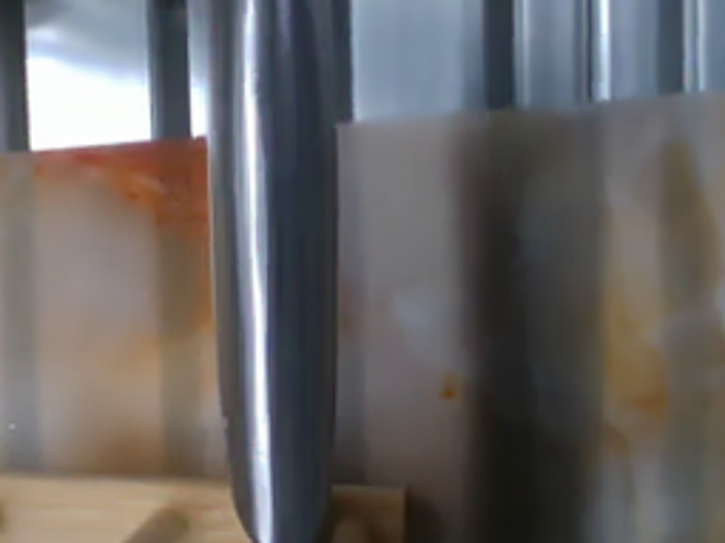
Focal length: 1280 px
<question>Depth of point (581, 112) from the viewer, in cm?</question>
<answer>30.8</answer>
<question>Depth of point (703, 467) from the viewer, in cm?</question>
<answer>30.5</answer>
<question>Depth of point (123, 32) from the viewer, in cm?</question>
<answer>31.2</answer>
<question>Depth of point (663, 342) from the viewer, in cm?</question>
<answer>30.6</answer>
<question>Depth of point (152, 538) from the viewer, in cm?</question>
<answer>26.1</answer>
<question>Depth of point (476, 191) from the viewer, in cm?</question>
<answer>30.8</answer>
